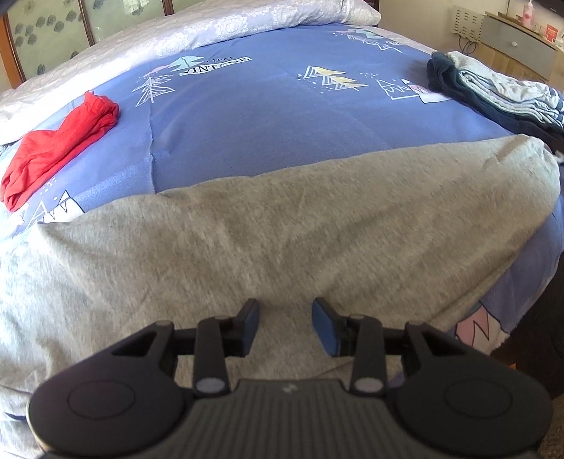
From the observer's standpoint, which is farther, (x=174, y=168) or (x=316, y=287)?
(x=174, y=168)

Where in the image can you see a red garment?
[57,147]

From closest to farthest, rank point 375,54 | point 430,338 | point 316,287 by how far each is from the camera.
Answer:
1. point 430,338
2. point 316,287
3. point 375,54

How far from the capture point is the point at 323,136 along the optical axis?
287mm

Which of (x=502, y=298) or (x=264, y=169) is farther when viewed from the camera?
(x=264, y=169)

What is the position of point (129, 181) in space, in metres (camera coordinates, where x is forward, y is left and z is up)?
(0.264, 0.171, 0.056)

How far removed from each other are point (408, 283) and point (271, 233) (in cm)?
8.5

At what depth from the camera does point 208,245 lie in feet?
0.499

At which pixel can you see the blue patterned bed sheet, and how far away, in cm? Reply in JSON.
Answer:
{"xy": [247, 115], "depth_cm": 33.1}

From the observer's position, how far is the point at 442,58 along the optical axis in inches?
13.20

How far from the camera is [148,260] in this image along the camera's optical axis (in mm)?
149

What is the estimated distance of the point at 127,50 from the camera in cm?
59.0

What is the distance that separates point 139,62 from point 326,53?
1.751 ft

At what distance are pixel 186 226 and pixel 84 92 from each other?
782mm

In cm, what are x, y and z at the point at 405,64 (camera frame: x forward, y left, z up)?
(46.8, -26.8, 37.0)

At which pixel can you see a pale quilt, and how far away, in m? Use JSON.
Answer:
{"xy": [175, 36], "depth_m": 0.596}

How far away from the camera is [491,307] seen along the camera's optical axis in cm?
14.8

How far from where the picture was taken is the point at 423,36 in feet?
4.220

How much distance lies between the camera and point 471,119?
31.8cm

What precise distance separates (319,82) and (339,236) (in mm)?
349
